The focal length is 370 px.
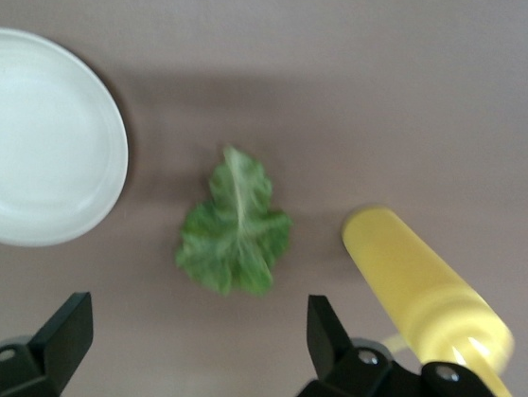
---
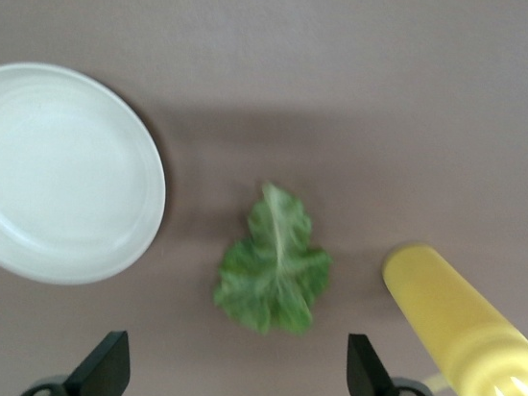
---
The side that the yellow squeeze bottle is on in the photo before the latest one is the right.
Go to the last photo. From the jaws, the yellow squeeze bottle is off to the right as seen in the photo.
